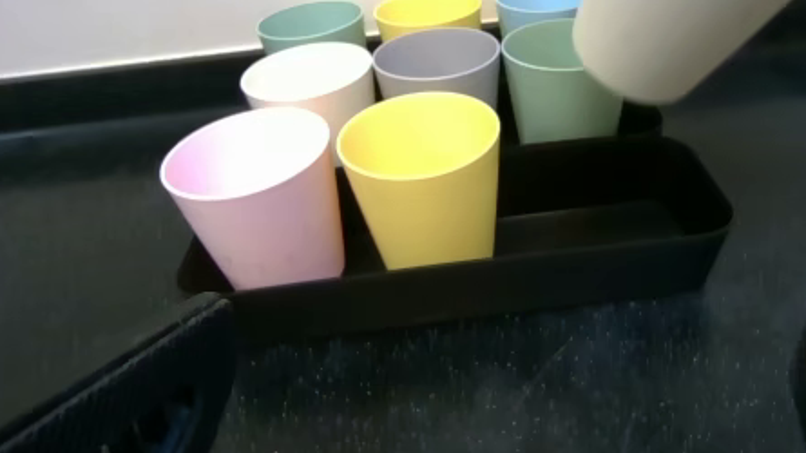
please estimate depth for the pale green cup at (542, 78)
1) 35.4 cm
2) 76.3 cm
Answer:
1
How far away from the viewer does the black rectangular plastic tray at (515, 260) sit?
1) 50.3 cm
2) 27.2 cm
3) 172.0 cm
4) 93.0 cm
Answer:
2
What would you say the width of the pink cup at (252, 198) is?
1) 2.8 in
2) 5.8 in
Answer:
1
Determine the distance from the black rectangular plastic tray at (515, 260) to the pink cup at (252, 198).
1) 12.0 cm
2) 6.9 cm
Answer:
1
